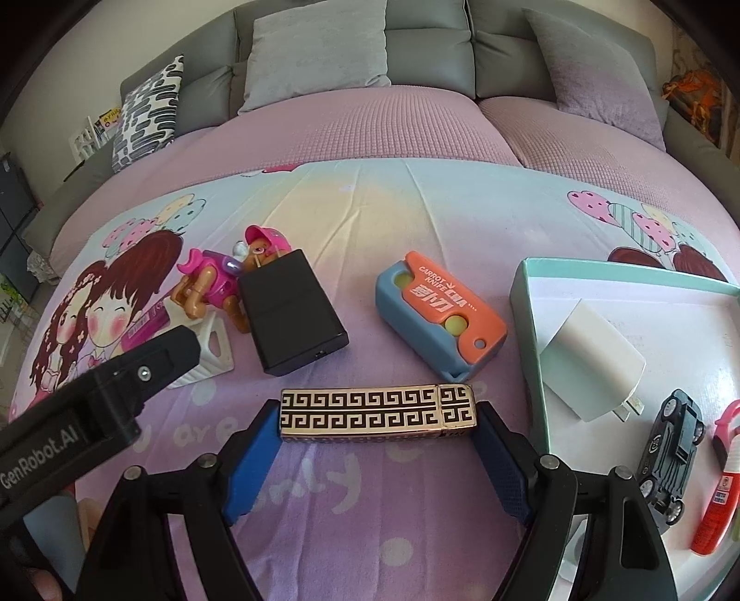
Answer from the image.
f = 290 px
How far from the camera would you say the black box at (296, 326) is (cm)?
about 12.5 cm
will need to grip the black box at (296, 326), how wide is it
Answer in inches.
about 1.5 in
